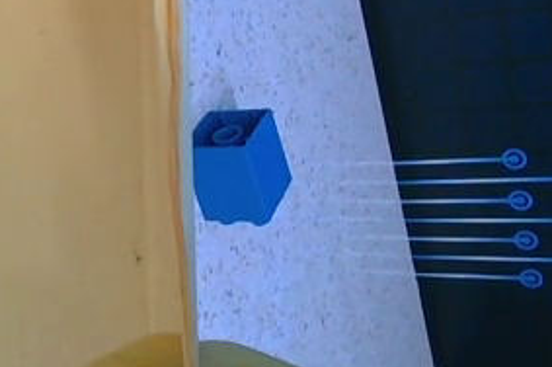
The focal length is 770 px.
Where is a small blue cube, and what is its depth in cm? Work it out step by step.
Position in the image: (240, 166)
Endpoints: (242, 110), (242, 223)
Span in pixels = 223 - 110 = 113 px
Actual span: about 5.0 cm
Distance = focal length * actual span / span in pixels = 770 * 5.0 / 113 = 34.1 cm
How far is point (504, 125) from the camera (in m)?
0.573
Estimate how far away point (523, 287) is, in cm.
62.2
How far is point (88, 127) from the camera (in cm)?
13.0
